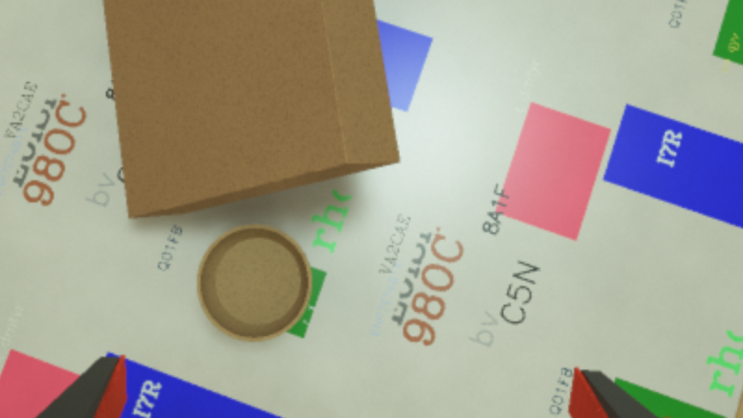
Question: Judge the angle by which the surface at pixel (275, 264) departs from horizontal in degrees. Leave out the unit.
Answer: 0

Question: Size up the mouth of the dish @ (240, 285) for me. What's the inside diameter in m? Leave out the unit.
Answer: 0.05

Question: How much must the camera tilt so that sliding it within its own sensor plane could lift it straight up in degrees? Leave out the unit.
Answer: 86

